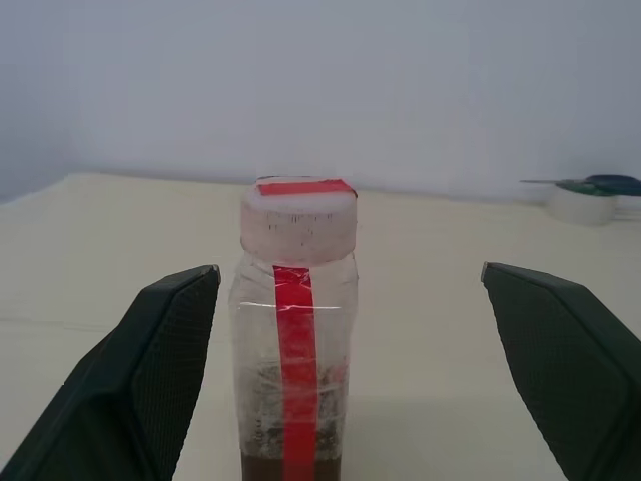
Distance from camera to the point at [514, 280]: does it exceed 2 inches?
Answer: yes
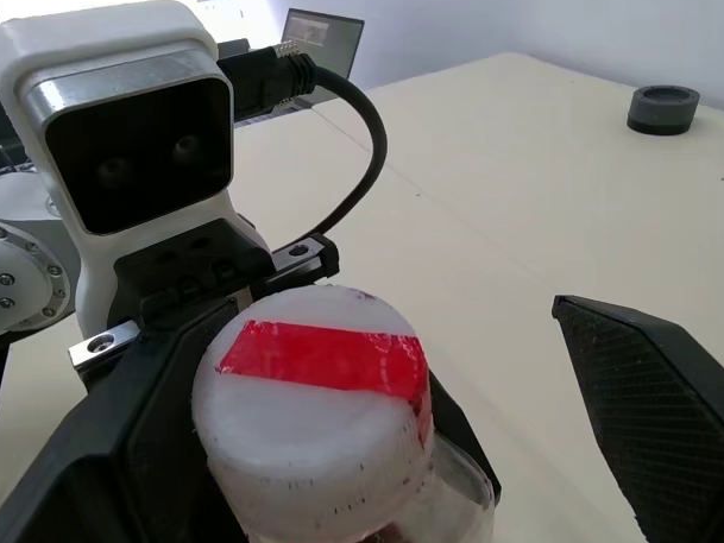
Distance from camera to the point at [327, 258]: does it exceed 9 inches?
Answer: no
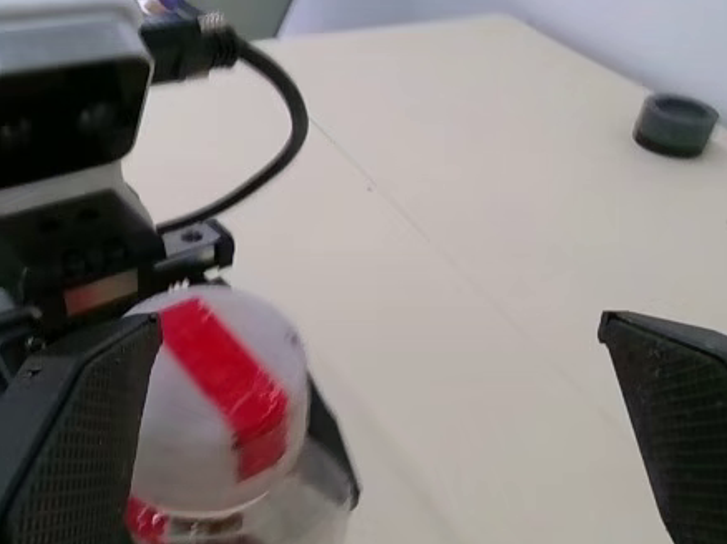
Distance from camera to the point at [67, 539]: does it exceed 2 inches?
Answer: yes
